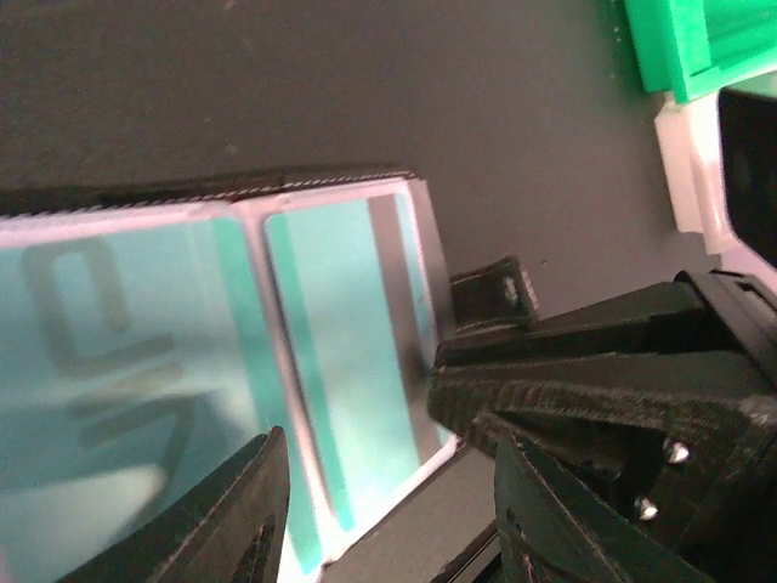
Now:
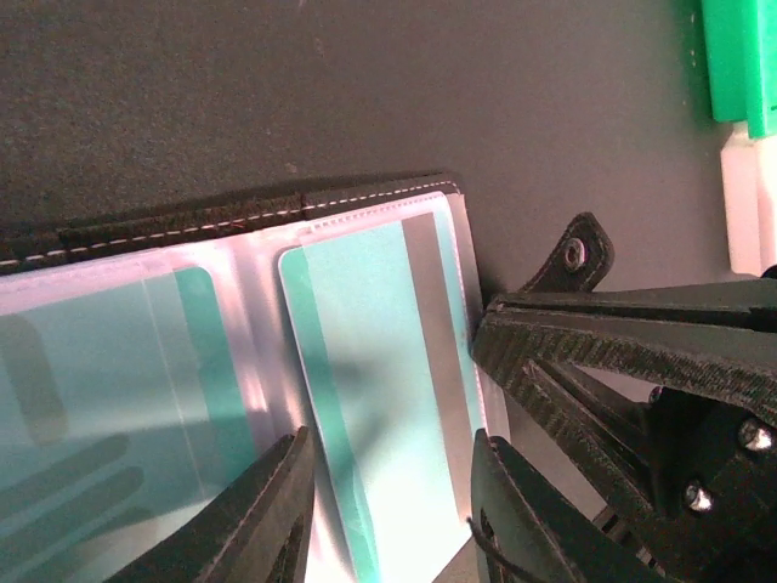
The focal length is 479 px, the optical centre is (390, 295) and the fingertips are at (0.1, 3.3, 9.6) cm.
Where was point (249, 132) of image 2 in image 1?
[189, 120]
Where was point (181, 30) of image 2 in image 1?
[121, 34]
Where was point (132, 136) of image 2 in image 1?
[89, 127]
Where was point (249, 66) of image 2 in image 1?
[182, 63]
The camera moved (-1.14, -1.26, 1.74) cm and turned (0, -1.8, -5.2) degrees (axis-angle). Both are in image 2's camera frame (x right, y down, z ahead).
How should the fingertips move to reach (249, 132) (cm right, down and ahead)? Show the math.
In image 1: (189, 120)
Lens distortion: small
Corrected for the turn = (189, 120) rotated by (0, 1.8, 5.2) degrees = (223, 105)
Disparity in y = 105 - 132 = -27 px
Pixels from centre = 105 - 295 = -190 px
Depth = (focal length · move down - pixels from centre · move ahead) / disparity = (479 · (-1.26) - (-190) · 1.74) / (-27) = (-603.54 - (-330.6)) / (-27) = -272.94 / (-27) = 10.1 cm
Right of the camera = (x - centre x) · depth / focal length = (249 - 390) · 10.1 / 479 = -3.0 cm
Down from the camera = (y - centre y) · depth / focal length = (132 - 295) · 10.1 / 479 = -3.4 cm
Offset = (right, down, depth) - fingertips = (-3.0, -3.4, 10.1) - (0.1, 3.3, 9.6) = (-3.1, -6.7, 0.5) cm
Would closing now pinch that exact spot? no
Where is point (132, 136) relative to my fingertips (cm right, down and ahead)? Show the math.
In image 1: (89, 127)
Lens distortion: small, but there's too little parallax to triangulate reliably
Depth ≈ 8.0 cm
Right of the camera = (x - centre x) · depth / focal length = (132 - 390) · 8.0 / 479 = -4.3 cm
Down from the camera = (y - centre y) · depth / focal length = (136 - 295) · 8.0 / 479 = -2.7 cm
Offset = (right, down, depth) - fingertips = (-4.3, -2.7, 8.0) - (0.1, 3.3, 9.6) = (-4.4, -6.0, -1.6) cm
Would closing now pinch that exact spot? no
